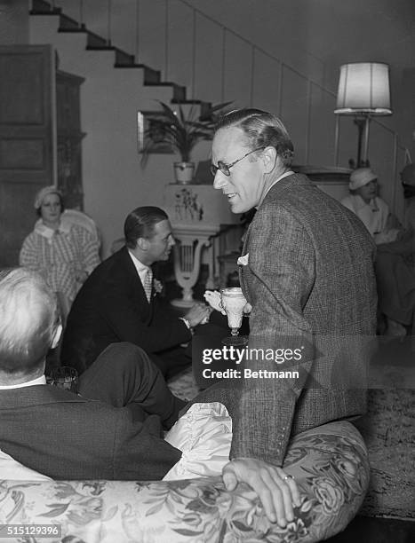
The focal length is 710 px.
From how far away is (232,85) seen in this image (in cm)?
768

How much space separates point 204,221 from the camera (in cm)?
616

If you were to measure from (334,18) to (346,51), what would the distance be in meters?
0.37

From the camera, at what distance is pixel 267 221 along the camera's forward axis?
4.68 ft

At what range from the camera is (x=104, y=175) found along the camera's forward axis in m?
7.81

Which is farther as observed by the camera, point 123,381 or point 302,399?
point 123,381

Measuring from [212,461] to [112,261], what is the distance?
198 centimetres

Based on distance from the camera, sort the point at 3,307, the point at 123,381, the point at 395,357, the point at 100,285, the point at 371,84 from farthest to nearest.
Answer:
the point at 371,84
the point at 395,357
the point at 100,285
the point at 123,381
the point at 3,307

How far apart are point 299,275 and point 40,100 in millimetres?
5258

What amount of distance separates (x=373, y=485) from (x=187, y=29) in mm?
6259

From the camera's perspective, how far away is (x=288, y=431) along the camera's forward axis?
4.24ft

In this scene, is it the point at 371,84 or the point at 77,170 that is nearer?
the point at 371,84

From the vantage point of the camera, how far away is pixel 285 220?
4.66 feet

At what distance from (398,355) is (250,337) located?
127 inches

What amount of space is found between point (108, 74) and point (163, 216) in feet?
14.5

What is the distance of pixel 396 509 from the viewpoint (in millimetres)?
2551

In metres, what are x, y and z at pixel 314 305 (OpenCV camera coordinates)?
(0.22, 0.07, 1.49)

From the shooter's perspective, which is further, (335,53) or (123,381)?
(335,53)

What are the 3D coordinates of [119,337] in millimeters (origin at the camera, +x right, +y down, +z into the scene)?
(-402, 303, 3242)

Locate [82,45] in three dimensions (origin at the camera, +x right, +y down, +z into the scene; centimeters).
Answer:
(-131, -237, 743)

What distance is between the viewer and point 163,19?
7.87 meters

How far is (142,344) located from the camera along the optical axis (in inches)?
126

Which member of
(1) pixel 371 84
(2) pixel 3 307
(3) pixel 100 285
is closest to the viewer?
(2) pixel 3 307
